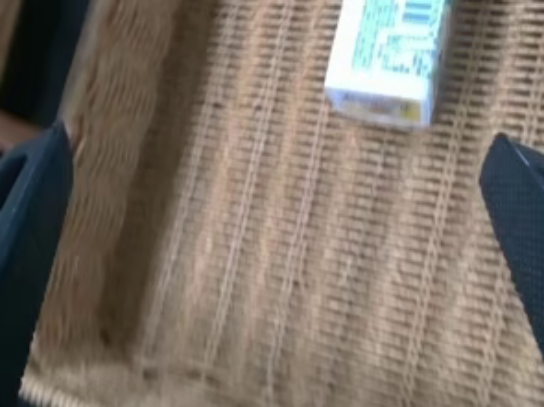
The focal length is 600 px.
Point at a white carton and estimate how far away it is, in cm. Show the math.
Position in the image: (393, 19)
Opposite edges: (343, 1), (447, 19)
Apparent span = √((447 − 343)² + (19 − 1)²) = 106 px
Real span ≈ 4.1 cm
Depth = focal length × real span ÷ apparent span = 600 × 4.1 ÷ 106 = 23.2 cm
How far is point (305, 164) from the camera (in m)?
0.281
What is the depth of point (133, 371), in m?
0.282
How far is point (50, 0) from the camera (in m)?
0.349
